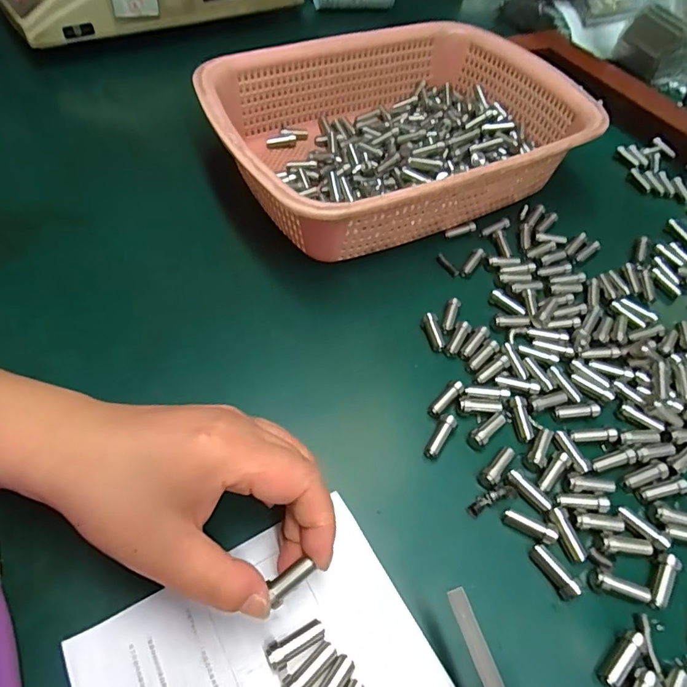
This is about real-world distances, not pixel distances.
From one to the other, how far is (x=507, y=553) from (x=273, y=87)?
407 millimetres

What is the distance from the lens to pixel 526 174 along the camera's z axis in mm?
368

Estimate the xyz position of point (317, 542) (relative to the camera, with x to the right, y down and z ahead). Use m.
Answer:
(-0.011, 0.085, 0.205)

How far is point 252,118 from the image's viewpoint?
0.430m

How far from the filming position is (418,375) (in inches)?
12.30

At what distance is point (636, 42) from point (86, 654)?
2.546 ft

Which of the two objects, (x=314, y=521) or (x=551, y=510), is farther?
(x=551, y=510)

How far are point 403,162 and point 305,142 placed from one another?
4.31 inches

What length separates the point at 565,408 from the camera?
29.8 cm

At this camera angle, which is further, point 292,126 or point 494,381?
point 292,126

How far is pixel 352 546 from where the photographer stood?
24.1 centimetres

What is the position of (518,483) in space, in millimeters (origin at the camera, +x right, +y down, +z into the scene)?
(96, 77, 264)

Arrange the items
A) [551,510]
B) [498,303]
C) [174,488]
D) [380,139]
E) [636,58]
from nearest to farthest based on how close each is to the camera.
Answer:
[174,488] → [551,510] → [498,303] → [380,139] → [636,58]

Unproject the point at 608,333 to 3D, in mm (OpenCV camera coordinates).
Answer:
(185, -7, 334)

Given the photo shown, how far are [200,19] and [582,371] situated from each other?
565 millimetres

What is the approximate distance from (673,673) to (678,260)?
0.297 meters

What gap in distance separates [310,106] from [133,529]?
40.6 cm

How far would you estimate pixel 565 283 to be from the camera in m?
0.363

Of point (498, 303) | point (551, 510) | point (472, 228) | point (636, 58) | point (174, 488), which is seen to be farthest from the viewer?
point (636, 58)

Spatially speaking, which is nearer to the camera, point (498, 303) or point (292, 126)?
point (498, 303)

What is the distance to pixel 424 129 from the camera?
0.426 metres

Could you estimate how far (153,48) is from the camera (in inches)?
22.16

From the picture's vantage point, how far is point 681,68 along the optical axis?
0.572m
